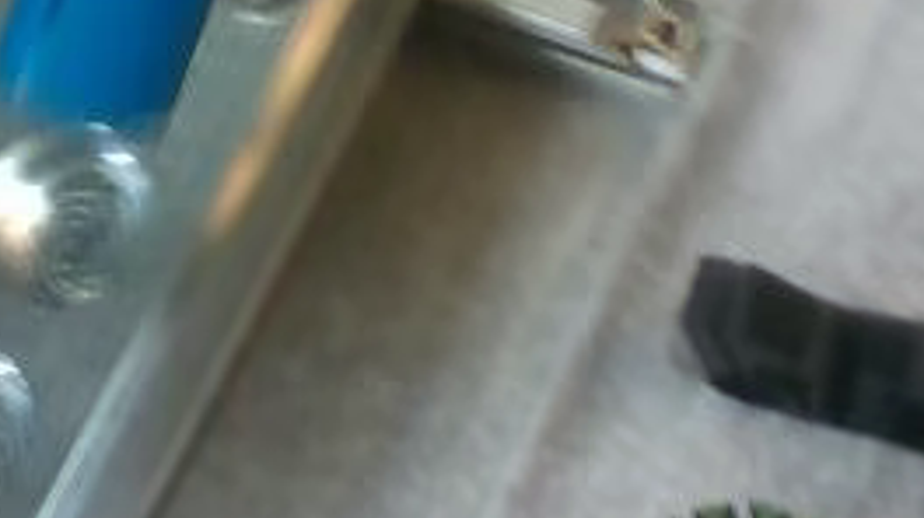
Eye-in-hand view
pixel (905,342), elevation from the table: 3 centimetres
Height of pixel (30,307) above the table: 5 centimetres
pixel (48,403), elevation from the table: 5 centimetres
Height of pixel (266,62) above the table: 5 centimetres
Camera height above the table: 43 centimetres
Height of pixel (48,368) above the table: 5 centimetres
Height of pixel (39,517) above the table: 5 centimetres
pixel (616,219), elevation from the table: 0 centimetres
